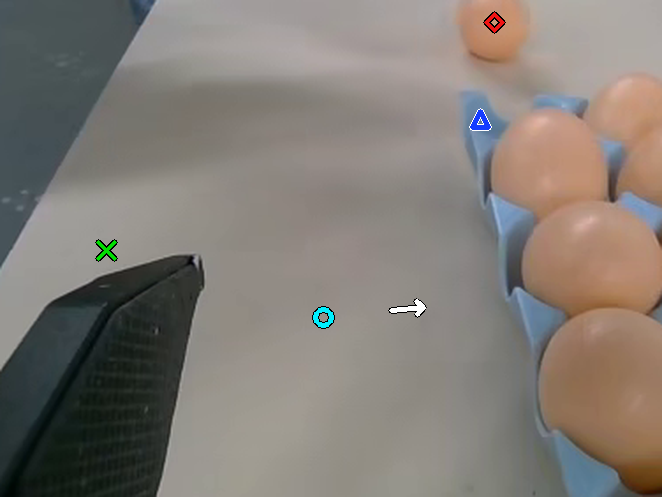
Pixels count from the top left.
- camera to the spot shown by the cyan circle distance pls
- The spot shown by the cyan circle has a depth from the camera of 235 millimetres.
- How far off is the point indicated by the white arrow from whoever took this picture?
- Seen from the camera, the point indicated by the white arrow lies at a depth of 241 millimetres.
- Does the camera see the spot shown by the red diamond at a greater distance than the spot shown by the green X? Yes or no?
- yes
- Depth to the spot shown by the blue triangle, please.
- The spot shown by the blue triangle appears at a camera distance of 291 millimetres.
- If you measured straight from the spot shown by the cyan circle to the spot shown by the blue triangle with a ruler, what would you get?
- The real-world distance between the spot shown by the cyan circle and the spot shown by the blue triangle is approximately 117 millimetres.
